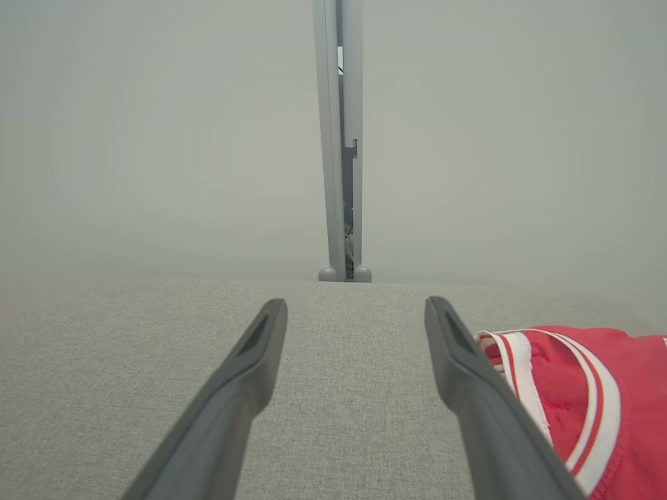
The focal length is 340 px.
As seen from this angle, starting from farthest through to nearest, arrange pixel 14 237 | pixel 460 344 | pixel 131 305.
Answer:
pixel 14 237 > pixel 131 305 > pixel 460 344

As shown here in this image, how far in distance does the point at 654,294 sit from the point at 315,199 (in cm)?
75.1

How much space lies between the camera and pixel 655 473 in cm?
15.0

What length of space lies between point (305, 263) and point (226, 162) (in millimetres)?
252

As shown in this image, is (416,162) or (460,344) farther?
(416,162)

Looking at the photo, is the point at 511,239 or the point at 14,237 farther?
the point at 14,237

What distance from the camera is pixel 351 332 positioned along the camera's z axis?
33.9 centimetres

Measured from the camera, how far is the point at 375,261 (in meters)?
0.736

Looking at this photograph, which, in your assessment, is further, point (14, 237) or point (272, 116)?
point (14, 237)

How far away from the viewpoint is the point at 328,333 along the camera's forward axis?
1.114 ft

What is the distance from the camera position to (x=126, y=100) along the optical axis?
652 mm

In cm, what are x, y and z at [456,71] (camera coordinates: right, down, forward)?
(20.6, -29.8, 57.7)

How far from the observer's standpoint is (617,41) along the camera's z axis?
1.712 ft

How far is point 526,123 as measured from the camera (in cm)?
59.0

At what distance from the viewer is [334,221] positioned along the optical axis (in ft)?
2.324

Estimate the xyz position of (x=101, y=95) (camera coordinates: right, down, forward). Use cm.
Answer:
(-42.0, -28.0, 65.2)

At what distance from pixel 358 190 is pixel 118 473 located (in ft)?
1.867

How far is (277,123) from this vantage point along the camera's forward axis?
0.644 metres

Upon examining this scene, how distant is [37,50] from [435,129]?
718mm

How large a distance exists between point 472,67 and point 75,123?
72.8 cm

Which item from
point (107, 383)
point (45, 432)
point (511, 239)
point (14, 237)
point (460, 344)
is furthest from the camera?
point (14, 237)

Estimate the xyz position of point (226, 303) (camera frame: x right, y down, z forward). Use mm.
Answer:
(-124, 63, 400)

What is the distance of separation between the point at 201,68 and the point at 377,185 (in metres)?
0.368
